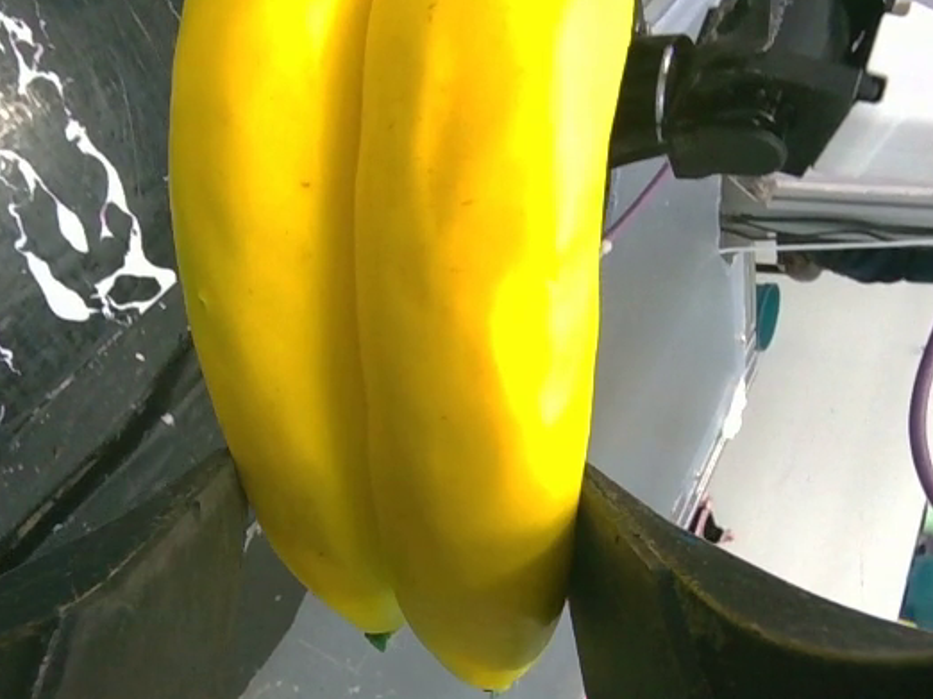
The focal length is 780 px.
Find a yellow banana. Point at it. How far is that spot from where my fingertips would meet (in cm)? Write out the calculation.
Where the fingertips would meet: at (400, 466), depth: about 14.9 cm
Yellow banana: at (503, 9), depth: about 9.5 cm
Ahead = object depth - fingertip depth = 9.5 - 14.9 = -5.4 cm
Right of the fingertips: about 1.3 cm
Down from the fingertips: about -6.2 cm
Total distance = sqrt(ahead^2 + right^2 + down^2) = sqrt((-5.4)^2 + 1.3^2 + (-6.2)^2) = 8.3 cm
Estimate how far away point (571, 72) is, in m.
0.097
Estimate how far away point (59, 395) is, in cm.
23.0
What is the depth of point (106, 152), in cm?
22.6
